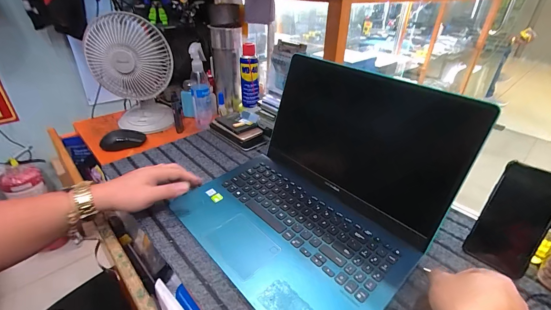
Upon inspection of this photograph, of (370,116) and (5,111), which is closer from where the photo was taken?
(370,116)

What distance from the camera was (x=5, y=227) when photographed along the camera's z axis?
386 mm

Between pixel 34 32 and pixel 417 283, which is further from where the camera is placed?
pixel 34 32

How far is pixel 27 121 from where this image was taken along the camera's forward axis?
4.886ft

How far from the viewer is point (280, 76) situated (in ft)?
2.260

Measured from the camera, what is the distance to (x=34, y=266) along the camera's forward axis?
1.338 meters

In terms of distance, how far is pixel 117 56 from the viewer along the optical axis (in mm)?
677

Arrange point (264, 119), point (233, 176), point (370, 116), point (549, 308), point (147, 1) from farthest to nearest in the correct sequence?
point (147, 1) > point (264, 119) > point (370, 116) > point (233, 176) > point (549, 308)

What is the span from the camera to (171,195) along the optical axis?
46.6 cm

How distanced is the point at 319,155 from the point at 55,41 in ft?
4.292

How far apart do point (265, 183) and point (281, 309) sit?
0.240 metres

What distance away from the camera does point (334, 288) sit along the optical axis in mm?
365

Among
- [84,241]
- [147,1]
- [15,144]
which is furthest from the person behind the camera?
[84,241]

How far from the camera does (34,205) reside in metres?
0.397

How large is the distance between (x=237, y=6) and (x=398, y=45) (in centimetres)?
153.7

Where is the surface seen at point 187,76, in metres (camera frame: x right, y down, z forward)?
(-0.271, -0.242, 0.856)

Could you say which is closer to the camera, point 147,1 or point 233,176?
point 233,176

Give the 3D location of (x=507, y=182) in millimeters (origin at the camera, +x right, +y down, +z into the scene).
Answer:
(354, 42, 425)

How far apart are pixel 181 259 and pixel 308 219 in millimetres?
207

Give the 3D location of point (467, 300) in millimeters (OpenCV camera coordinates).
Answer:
(185, 141, 269)

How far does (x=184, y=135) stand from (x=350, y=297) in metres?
0.599

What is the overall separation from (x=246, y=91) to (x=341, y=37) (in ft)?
0.951

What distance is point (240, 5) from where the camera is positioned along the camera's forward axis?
77.4 centimetres
